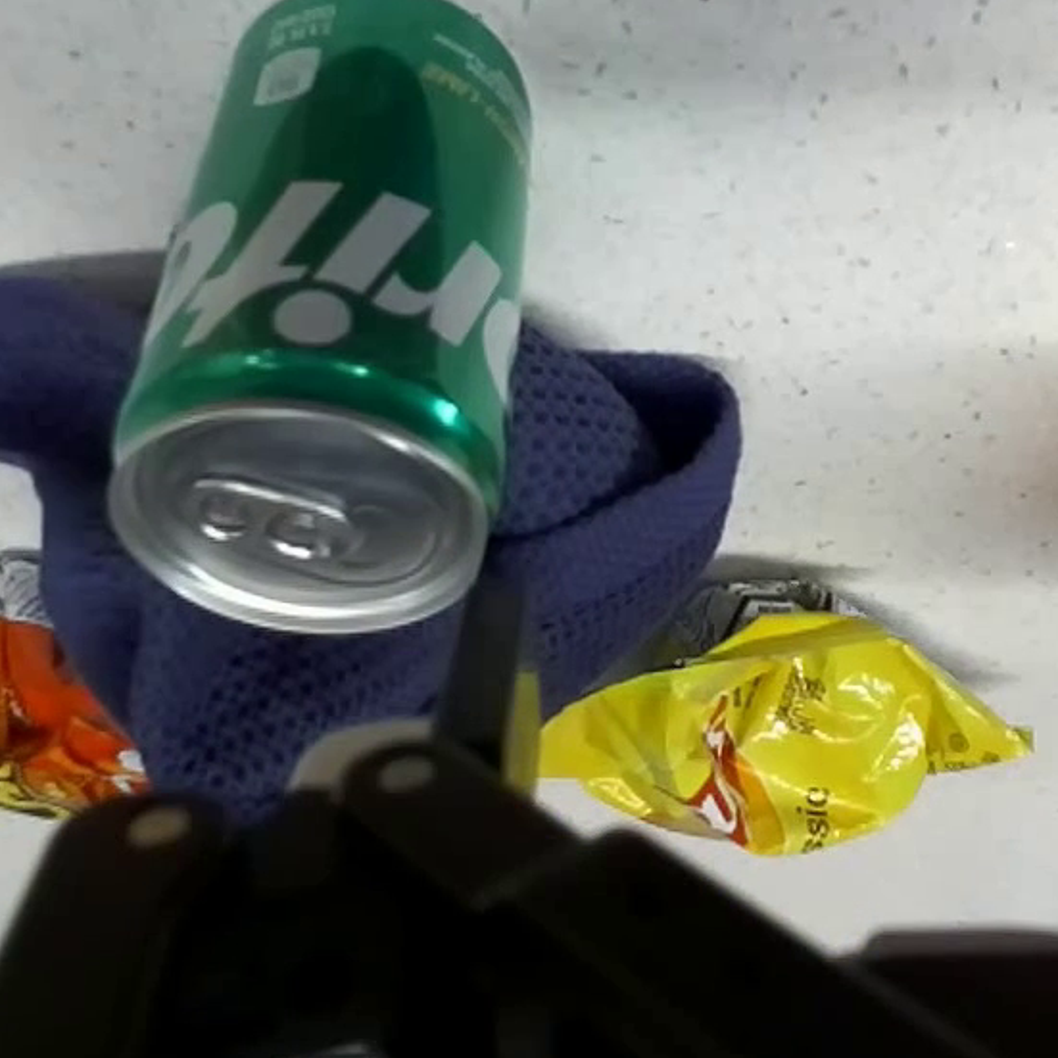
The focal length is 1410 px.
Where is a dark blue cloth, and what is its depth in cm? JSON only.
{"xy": [223, 690], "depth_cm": 29.6}
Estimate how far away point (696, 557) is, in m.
0.32
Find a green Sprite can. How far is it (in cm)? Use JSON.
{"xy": [317, 402], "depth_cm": 18.9}
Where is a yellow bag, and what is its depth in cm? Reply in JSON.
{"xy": [769, 747], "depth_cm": 41.3}
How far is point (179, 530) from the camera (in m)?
0.20
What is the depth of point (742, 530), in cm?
38.8
